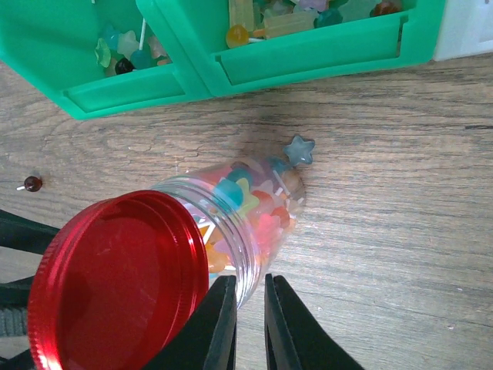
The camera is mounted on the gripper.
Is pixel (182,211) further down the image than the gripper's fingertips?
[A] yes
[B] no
B
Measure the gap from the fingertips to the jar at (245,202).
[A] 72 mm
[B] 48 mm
B
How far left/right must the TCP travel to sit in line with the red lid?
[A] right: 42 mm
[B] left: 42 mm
B
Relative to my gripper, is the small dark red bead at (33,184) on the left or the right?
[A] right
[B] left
B
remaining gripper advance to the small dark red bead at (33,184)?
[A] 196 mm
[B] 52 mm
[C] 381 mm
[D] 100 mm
A
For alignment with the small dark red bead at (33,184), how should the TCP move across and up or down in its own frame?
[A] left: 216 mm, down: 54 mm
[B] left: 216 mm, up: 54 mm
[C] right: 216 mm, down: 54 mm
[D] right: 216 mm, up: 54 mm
A
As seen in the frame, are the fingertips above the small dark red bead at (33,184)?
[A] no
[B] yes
A
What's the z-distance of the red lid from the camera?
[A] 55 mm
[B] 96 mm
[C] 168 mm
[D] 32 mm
B
